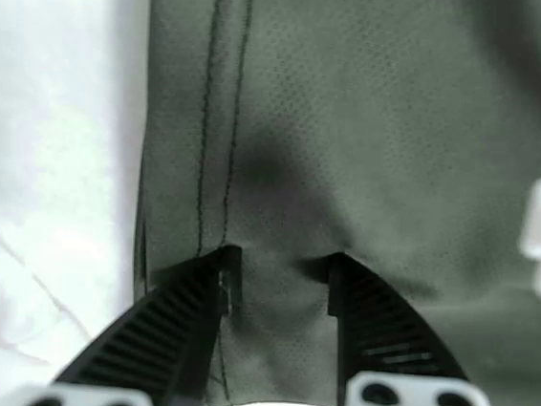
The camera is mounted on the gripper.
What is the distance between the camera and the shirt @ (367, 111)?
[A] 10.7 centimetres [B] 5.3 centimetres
A
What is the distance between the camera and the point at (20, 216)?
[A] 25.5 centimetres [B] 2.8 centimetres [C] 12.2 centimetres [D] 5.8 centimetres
C
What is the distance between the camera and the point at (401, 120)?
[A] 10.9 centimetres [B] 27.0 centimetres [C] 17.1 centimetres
A
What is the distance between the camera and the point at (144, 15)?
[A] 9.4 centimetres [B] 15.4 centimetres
A
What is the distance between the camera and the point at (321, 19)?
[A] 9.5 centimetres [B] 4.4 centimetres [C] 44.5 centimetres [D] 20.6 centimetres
A
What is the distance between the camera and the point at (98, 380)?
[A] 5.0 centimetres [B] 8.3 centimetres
B
